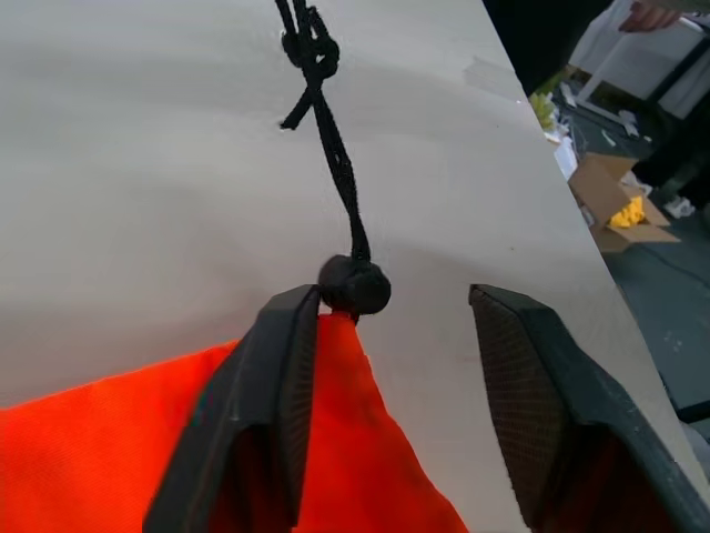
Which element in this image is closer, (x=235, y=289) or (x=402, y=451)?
(x=402, y=451)

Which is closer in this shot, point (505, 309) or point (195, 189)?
point (505, 309)

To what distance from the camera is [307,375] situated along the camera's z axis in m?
0.09

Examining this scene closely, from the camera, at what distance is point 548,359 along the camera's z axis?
0.225 ft

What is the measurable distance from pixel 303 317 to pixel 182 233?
0.298ft

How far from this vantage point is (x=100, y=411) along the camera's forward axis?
104 millimetres

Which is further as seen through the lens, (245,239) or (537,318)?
(245,239)

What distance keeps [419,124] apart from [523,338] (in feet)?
0.72

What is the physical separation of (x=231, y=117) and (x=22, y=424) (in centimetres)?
15.7

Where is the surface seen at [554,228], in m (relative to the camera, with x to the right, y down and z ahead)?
(0.115, -0.023, 0.251)

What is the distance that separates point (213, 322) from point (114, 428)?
0.04m

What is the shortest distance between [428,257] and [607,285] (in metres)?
0.11

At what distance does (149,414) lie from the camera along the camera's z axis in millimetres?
107

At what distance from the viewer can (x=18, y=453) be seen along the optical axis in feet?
0.32

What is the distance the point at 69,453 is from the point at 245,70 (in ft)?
0.68

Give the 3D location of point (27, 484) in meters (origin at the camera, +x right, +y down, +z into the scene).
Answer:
(-0.071, 0.047, 0.095)

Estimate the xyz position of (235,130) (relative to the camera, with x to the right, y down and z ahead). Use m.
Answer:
(-0.056, -0.065, 0.205)

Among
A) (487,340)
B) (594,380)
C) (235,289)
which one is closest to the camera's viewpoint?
(594,380)

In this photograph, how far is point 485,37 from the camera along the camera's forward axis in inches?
16.73

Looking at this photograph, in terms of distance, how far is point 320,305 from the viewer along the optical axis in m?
0.12

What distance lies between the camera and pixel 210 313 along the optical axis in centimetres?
14.2

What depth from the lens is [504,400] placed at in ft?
0.27

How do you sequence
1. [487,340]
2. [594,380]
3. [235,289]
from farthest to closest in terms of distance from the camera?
[235,289], [487,340], [594,380]
